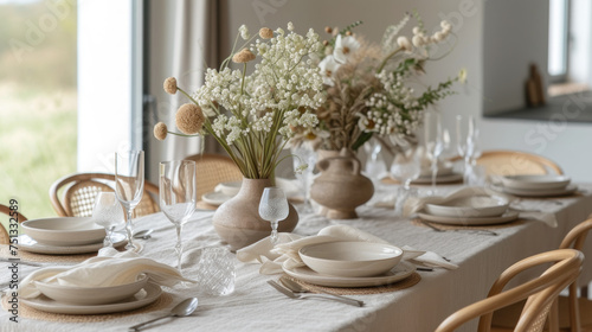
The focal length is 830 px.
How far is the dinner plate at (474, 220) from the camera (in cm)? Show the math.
Edges: (417, 216), (519, 215)
True size: about 30.2 cm
Size in the image = sqrt((519 - 417)^2 + (216 - 215)^2) = 102 px
Distance from the camera = focal length * true size / size in the image = 830 * 30.2 / 102 = 245.7 cm
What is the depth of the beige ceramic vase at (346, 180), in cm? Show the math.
Edges: (343, 148), (343, 219)
True size: about 21.8 cm
Size in the image = 219 - 148 = 71 px
Distance from the camera = focal length * true size / size in the image = 830 * 21.8 / 71 = 254.8 cm
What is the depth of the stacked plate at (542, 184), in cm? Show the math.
Edges: (500, 187), (576, 187)
True size: about 27.4 cm
Size in the image = 576 - 500 = 76 px
Distance from the camera = focal length * true size / size in the image = 830 * 27.4 / 76 = 299.2 cm
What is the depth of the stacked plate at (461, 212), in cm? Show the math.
Edges: (417, 215), (517, 212)
True size: about 30.0 cm
Size in the image = sqrt((517 - 417)^2 + (215 - 212)^2) = 100 px
Distance from the camera = focal length * true size / size in the image = 830 * 30.0 / 100 = 249.0 cm
